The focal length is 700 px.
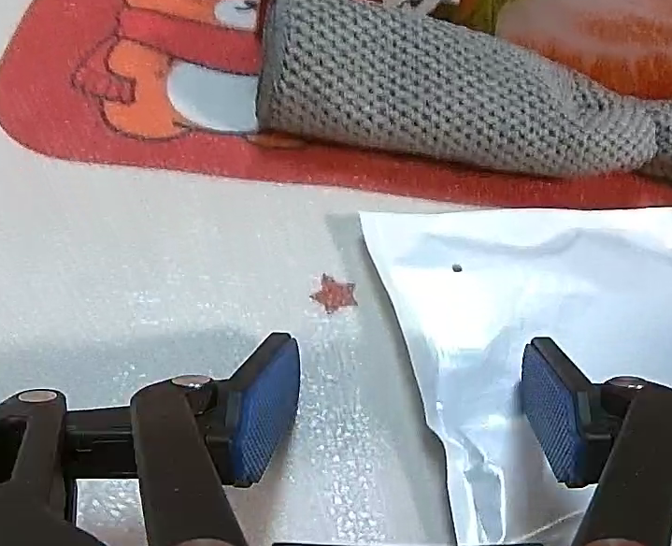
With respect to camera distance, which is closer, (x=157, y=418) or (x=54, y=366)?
(x=157, y=418)

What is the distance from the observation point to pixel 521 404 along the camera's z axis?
166 millimetres

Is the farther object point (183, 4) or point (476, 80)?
point (183, 4)

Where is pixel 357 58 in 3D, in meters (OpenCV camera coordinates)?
(0.006, -0.063, 0.200)

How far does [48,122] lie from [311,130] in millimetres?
84

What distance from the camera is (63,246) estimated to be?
0.177 meters

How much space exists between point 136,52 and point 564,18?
15.6 cm

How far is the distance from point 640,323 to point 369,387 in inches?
3.16

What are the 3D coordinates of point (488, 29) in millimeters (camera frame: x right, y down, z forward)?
(56, -89, 242)

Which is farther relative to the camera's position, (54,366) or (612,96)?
(612,96)

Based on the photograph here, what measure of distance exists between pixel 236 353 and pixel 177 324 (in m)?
0.017

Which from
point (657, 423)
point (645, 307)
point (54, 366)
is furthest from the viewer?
point (645, 307)

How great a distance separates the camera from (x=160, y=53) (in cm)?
23.4

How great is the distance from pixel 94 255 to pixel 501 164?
12.8 cm

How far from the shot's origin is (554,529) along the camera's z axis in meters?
0.148

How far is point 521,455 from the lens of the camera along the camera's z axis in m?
0.159

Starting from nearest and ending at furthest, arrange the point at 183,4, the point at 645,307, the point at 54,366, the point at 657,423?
the point at 657,423 → the point at 54,366 → the point at 645,307 → the point at 183,4

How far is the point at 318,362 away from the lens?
0.568 ft

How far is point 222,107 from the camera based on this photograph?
22.4 centimetres

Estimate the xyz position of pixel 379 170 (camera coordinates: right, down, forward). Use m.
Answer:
(0.014, -0.032, 0.220)

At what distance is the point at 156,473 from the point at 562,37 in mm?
224

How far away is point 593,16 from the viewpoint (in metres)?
0.233

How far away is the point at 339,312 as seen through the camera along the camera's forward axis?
7.21 inches
